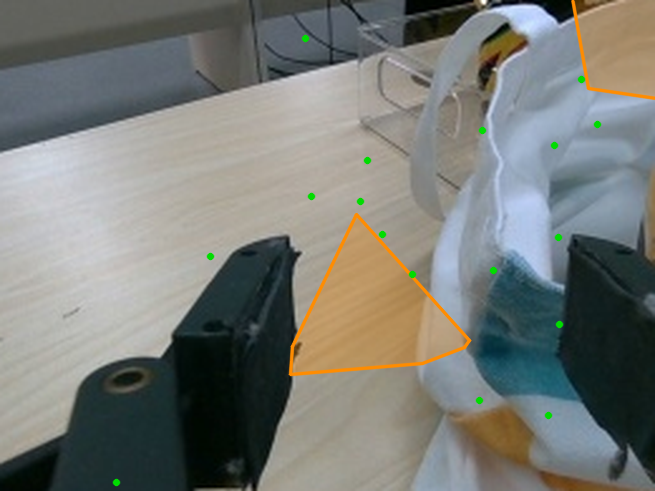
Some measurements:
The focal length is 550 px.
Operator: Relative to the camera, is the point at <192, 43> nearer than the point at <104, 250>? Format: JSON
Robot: {"answer": false}
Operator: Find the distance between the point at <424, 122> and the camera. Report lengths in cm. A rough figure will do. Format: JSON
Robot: {"answer_cm": 25}
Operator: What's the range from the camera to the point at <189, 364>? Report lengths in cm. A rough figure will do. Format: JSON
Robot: {"answer_cm": 7}
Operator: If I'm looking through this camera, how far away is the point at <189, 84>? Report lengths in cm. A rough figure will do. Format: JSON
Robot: {"answer_cm": 210}
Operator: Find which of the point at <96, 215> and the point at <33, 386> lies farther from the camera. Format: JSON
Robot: {"answer": "point at <96, 215>"}
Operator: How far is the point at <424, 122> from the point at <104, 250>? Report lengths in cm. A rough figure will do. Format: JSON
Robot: {"answer_cm": 20}
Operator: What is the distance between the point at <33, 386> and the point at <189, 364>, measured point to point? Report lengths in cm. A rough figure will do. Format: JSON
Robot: {"answer_cm": 23}
